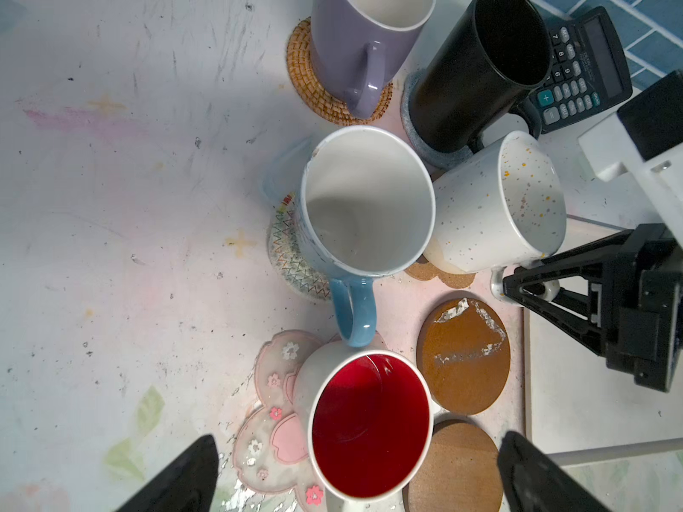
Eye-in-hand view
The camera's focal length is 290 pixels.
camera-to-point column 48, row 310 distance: 20.6 centimeters
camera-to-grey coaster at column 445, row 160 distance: 31.8 centimeters
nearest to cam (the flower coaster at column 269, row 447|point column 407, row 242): point column 407, row 242
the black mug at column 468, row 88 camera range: 24.0 centimeters
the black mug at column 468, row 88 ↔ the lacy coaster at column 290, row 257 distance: 19.8 centimeters
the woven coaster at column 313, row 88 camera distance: 28.3 centimeters
